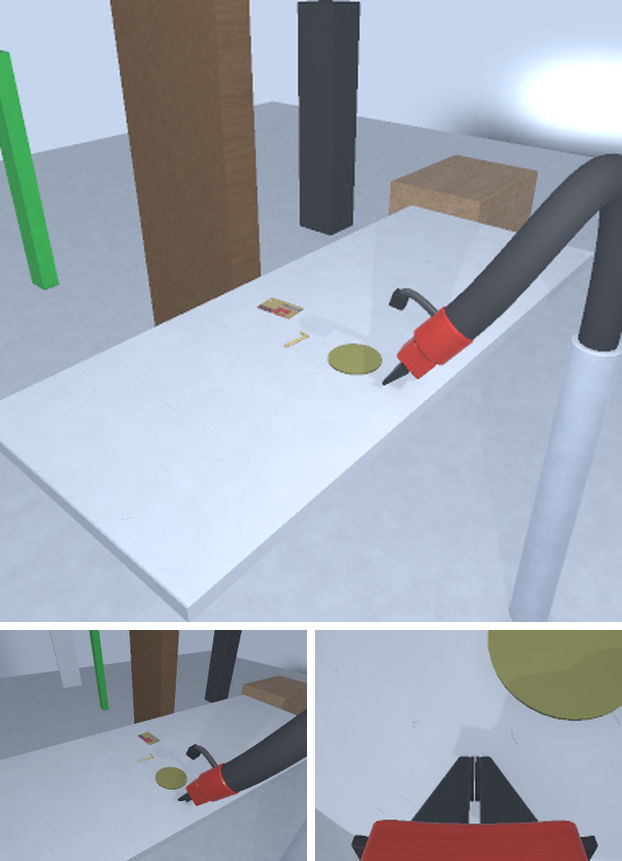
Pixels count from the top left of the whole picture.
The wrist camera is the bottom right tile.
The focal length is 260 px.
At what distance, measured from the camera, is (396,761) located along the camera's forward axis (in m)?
0.150

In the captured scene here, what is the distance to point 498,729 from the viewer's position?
0.139 m

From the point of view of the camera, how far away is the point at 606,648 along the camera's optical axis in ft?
0.410

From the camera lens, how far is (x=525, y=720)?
0.136 metres

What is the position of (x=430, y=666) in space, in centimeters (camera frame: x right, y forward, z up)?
(-2.4, 15.2, 4.8)

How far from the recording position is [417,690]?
152 mm

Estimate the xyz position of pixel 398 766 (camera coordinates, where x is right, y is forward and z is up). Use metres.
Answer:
(-0.041, 0.149, -0.013)

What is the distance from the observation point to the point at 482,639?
5.77 inches

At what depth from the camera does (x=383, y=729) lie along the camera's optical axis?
154 mm

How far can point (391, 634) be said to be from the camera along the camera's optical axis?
6.38 inches
